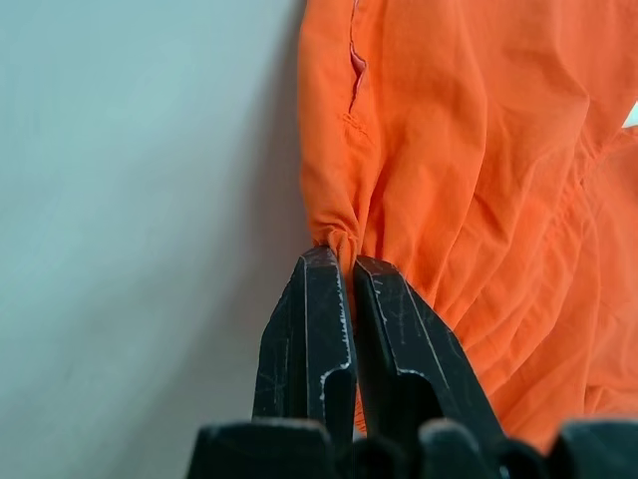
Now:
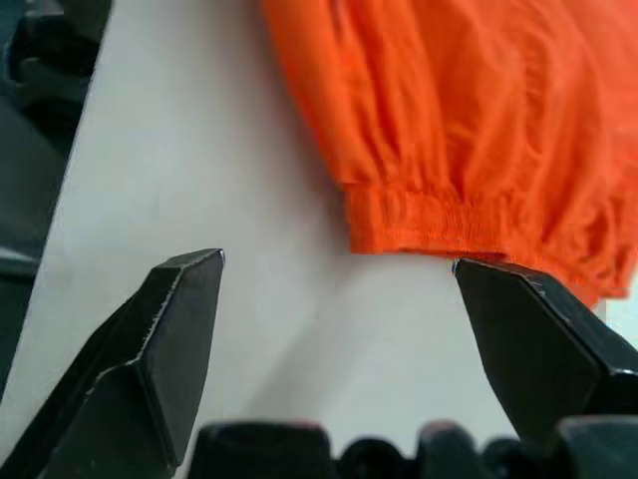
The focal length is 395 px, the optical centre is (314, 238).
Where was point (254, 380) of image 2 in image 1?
out of view
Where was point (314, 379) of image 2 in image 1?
out of view
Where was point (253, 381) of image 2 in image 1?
out of view
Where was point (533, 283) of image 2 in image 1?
on the gripper
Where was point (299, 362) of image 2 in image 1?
out of view
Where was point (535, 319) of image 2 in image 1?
on the gripper
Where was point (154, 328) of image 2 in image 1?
on the gripper
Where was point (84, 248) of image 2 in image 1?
out of view
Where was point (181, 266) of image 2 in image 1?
on the gripper
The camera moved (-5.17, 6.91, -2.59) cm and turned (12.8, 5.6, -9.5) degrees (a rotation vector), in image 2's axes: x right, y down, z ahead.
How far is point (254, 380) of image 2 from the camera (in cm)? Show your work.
Match in image 1: out of view, so can't triangulate
Depth: about 13.2 cm
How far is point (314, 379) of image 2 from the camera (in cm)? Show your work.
Match in image 1: out of view, so can't triangulate
Depth: about 14.5 cm
